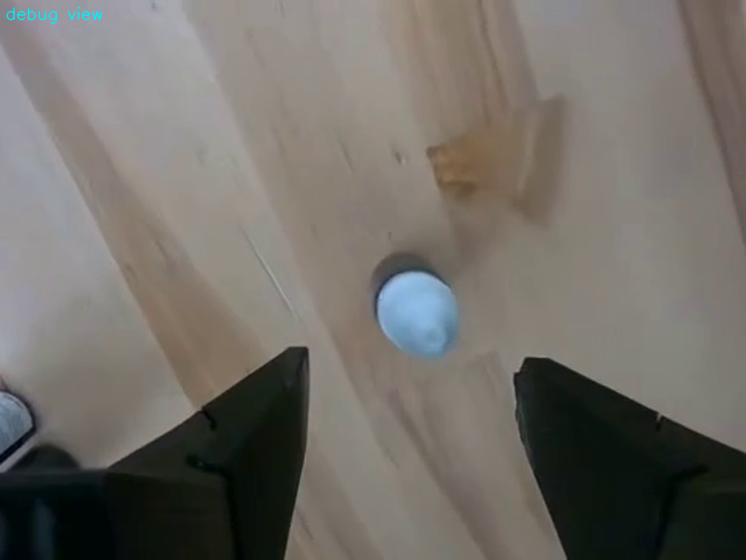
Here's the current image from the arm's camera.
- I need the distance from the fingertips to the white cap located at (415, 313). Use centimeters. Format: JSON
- {"result_cm": 1.3}
